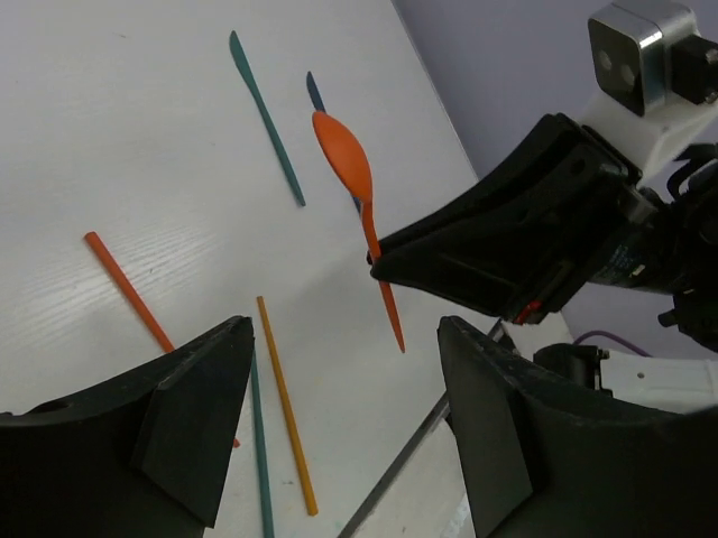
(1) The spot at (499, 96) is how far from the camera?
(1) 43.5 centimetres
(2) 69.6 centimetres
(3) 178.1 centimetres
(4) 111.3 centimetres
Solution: (2)
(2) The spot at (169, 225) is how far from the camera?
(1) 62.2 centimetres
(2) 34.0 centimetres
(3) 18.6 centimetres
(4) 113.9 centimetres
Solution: (2)
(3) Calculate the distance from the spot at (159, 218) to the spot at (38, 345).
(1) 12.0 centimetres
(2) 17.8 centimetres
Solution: (1)
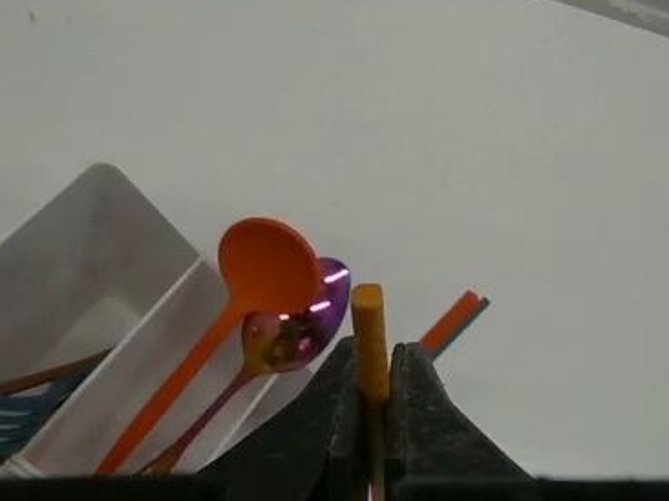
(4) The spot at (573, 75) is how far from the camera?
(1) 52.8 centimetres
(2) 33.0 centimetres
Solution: (1)
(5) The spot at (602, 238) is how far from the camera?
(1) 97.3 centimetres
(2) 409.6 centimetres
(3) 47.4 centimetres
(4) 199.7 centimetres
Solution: (3)
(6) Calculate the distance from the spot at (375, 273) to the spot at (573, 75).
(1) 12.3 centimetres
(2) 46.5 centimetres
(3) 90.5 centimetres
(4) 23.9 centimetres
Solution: (4)
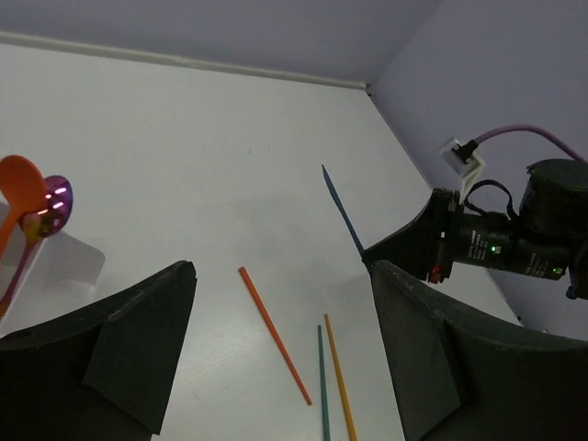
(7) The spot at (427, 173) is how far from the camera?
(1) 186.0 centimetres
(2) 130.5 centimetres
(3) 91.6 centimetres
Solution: (3)
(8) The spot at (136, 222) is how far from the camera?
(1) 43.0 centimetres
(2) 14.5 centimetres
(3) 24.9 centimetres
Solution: (1)
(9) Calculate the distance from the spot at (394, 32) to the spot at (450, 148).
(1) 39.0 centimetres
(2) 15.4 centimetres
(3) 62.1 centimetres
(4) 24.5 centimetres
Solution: (3)
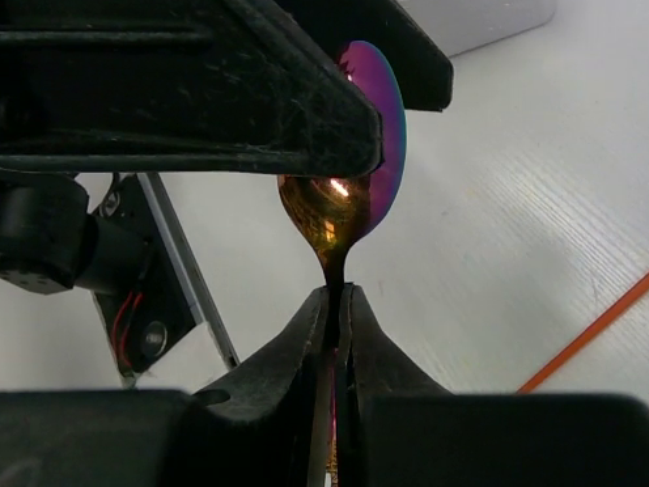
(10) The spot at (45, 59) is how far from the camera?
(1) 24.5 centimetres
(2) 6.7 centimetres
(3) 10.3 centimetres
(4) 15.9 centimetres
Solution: (3)
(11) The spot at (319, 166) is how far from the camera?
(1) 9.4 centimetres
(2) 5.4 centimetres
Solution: (1)
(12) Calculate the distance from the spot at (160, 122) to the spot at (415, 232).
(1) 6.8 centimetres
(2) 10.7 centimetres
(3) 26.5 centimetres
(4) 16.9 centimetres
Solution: (3)
